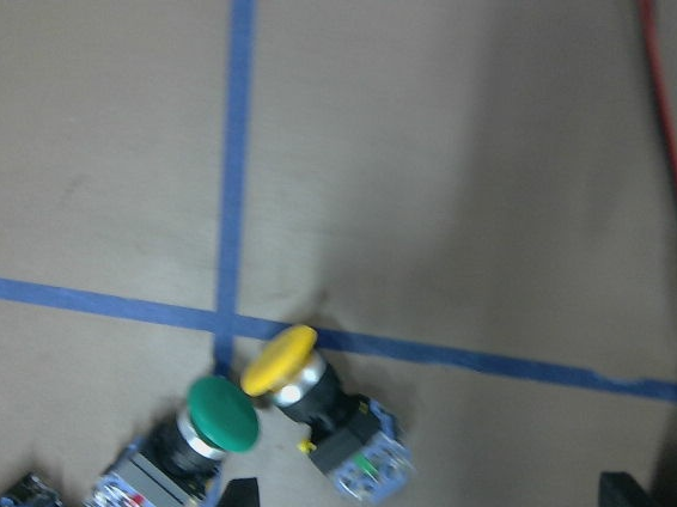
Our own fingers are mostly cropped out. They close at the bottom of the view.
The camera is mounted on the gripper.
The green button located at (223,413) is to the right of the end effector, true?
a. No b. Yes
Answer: a.
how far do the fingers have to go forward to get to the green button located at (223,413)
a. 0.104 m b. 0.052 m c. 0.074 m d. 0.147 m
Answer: c.
